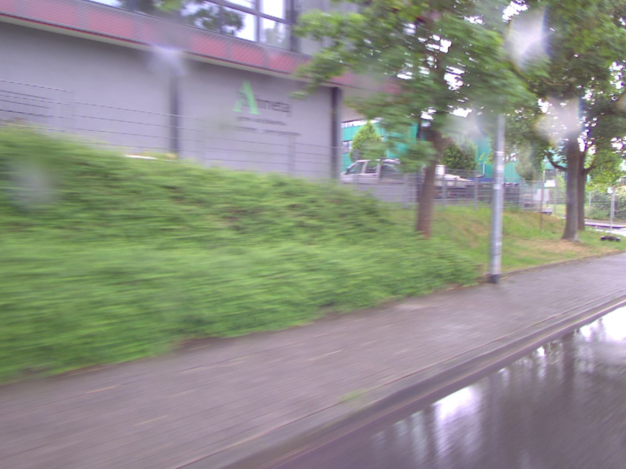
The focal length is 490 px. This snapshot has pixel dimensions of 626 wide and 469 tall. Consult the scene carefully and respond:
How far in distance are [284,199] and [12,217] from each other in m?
4.69

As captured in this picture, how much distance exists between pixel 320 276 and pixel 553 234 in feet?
47.6

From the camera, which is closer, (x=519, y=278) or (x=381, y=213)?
(x=519, y=278)

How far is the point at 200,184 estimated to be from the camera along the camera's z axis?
25.3 feet

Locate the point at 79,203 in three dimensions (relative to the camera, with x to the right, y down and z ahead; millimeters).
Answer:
(-2823, -355, 5715)

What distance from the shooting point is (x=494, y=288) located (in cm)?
858

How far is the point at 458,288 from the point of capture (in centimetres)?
831

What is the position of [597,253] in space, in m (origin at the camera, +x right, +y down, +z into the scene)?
(7.85, 0.51, 14.12)

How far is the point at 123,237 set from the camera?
5.51 meters

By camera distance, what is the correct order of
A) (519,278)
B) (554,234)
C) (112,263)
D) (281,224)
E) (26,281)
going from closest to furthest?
1. (26,281)
2. (112,263)
3. (281,224)
4. (519,278)
5. (554,234)

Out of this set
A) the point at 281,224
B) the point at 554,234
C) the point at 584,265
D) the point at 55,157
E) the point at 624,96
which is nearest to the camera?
the point at 55,157

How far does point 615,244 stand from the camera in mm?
16281

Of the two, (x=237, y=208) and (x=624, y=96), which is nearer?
(x=237, y=208)

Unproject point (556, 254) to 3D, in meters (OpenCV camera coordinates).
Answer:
(6.25, 0.50, 13.08)

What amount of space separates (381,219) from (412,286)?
3137mm

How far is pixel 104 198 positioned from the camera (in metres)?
5.98

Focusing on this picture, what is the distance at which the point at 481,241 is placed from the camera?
13.2m

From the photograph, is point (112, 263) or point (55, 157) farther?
point (55, 157)

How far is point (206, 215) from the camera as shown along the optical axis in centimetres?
700

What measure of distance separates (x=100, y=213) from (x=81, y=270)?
5.14 ft

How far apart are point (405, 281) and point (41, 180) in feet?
16.9

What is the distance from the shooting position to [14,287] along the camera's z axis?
12.7 ft

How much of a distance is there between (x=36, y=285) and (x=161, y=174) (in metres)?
3.26
